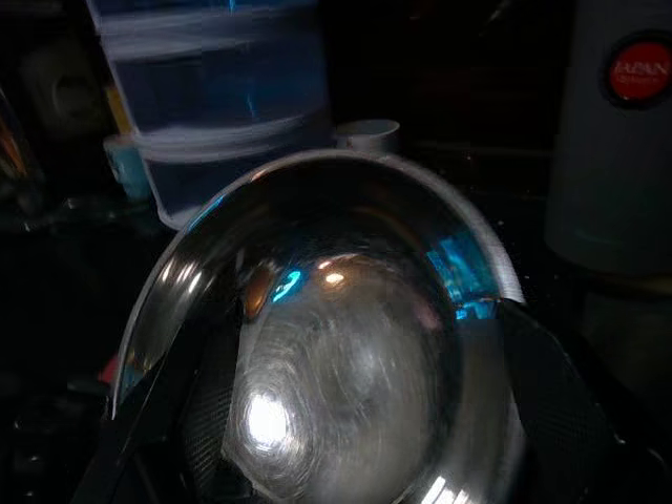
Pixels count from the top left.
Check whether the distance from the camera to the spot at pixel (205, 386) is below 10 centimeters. Yes.
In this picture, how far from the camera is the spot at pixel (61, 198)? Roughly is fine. Roughly 64 centimeters.
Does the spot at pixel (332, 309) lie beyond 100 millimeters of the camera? Yes.
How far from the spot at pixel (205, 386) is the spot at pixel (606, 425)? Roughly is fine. Roughly 7 centimeters.
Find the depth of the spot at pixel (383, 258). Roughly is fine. Roughly 18 centimeters.
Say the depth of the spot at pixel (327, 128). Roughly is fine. Roughly 51 centimeters.
